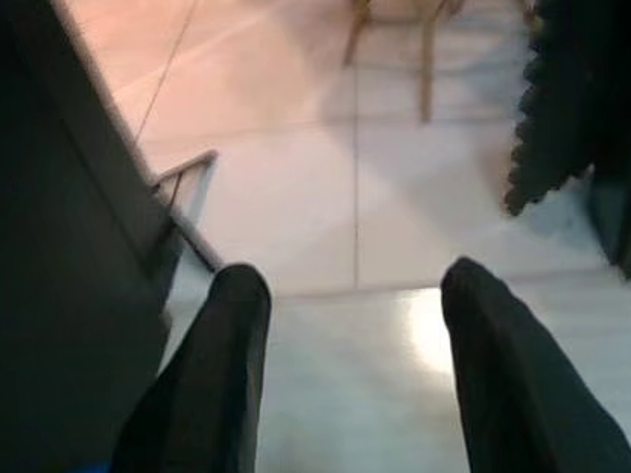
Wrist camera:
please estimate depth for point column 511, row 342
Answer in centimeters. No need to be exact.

8 centimeters

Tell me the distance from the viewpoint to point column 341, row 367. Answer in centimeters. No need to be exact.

98 centimeters

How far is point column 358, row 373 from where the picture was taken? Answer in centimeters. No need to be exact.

97 centimeters

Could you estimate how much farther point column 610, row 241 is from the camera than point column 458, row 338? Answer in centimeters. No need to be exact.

91 centimeters

